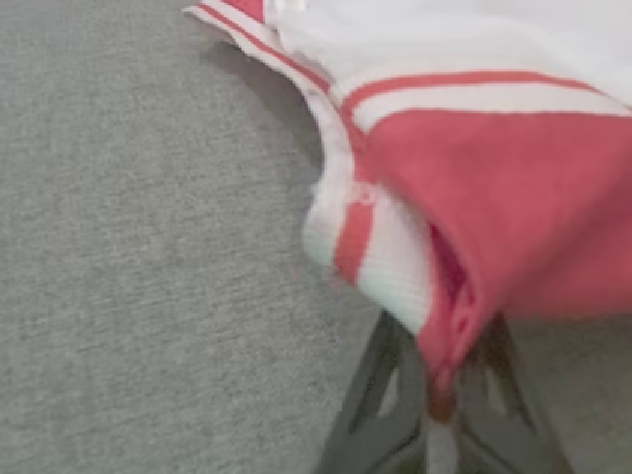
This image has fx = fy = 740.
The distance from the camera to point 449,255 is 9.5 centimetres.
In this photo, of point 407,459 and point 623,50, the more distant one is point 623,50.
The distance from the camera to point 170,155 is 18.3 centimetres.
